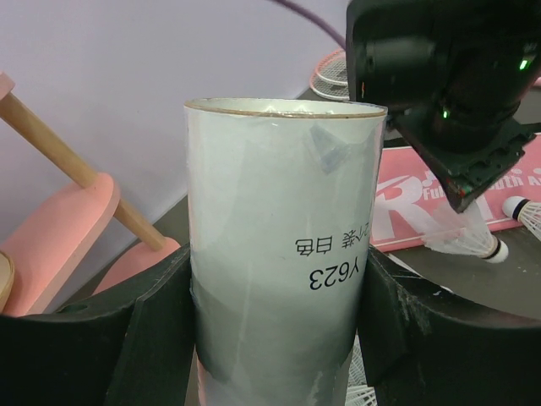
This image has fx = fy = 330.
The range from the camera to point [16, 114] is 39.1 centimetres.
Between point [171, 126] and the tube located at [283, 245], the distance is 65.9 centimetres.
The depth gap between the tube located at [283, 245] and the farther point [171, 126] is 59.8 centimetres.
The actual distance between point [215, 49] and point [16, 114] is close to 40.1 centimetres.
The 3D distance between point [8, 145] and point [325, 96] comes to 60.5 centimetres.
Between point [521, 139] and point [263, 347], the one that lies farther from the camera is point [521, 139].
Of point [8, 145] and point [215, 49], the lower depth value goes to point [8, 145].
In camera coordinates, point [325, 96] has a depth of 74.0 centimetres.
